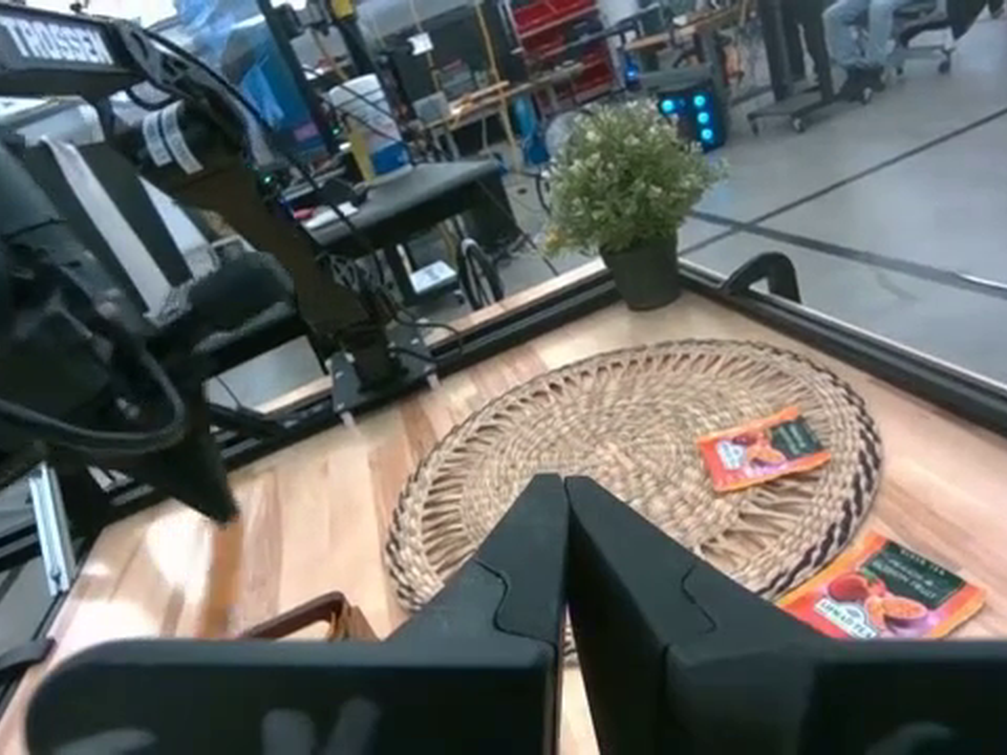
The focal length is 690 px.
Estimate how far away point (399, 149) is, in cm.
149.3
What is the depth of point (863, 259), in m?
2.903
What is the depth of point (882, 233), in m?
3.030
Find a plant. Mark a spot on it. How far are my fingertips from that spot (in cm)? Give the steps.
Where the fingertips would meet: at (562, 499), depth ≈ 10.9 cm
Plant: at (632, 177), depth ≈ 66.9 cm
Ahead = object depth − fingertip depth = 66.9 − 10.9 = 56.0 cm
Right of the fingertips ≈ 12.3 cm
Down from the fingertips ≈ -22.0 cm
Straight-line distance = √(ahead² + right² + down²) = √(56.0² + 12.3² + (-22.0)²) = 61.4 cm
